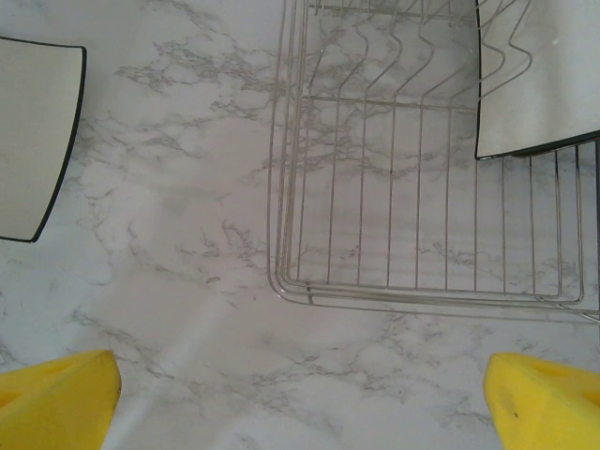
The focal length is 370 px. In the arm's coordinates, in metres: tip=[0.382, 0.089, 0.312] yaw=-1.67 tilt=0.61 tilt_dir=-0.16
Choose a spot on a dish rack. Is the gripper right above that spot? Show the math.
Dish rack: at (388, 219)
Going straight down, the gripper lands at: (291, 312)
Offset right in the image ≈ 0.105 m
Offset up in the image ≈ 0.099 m
Image right, in the arm's axes = (cos(yaw), sin(yaw)) = (cos(-1.67), sin(-1.67)) = (-0.099, -0.995)
Image up, in the arm's axes = (-sin(yaw), cos(yaw)) = (0.995, -0.099)
Move = offset right × image right + offset up × image up = 0.105 × (-0.099, -0.995) + 0.099 × (0.995, -0.099) = (0.088, -0.114) m
Goal = tip + move = (0.382, 0.089) + (0.088, -0.114) = (0.470, -0.025) m
Length of the move = √(0.088² + (-0.114)²) = 0.144 m
Lined up (within 0.02 m)? 0.144 ≥ 0.02, so no
